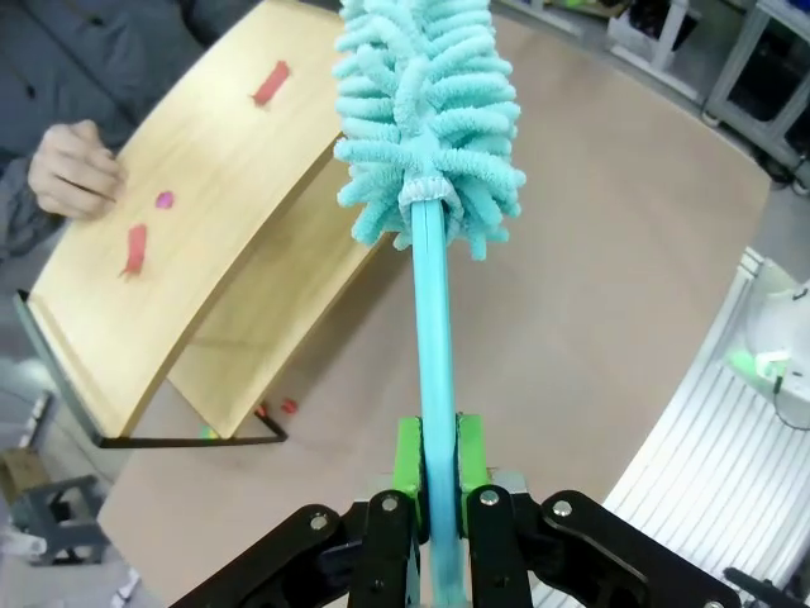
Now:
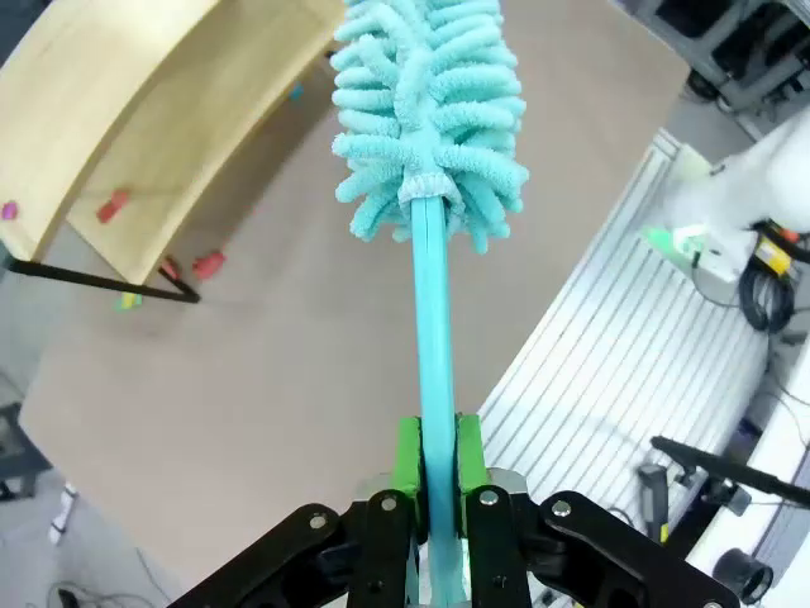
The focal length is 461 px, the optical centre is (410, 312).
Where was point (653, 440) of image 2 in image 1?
[725, 570]
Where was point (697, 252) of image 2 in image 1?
[780, 377]
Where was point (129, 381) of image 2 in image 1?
[214, 505]
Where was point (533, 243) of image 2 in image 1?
[618, 391]
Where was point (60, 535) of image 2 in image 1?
[123, 602]
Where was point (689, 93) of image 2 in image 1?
[765, 180]
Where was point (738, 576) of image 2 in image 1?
out of view
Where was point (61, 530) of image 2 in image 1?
[125, 598]
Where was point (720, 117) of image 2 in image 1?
[798, 201]
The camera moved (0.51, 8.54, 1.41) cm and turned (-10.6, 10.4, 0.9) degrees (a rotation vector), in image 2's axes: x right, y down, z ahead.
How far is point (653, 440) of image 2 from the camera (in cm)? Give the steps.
In image 1: (725, 570)
Lens distortion: too large to triangulate
Depth: about 62.9 cm
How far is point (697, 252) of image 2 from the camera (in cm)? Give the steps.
In image 1: (780, 377)
Lens distortion: too large to triangulate
Depth: about 70.5 cm
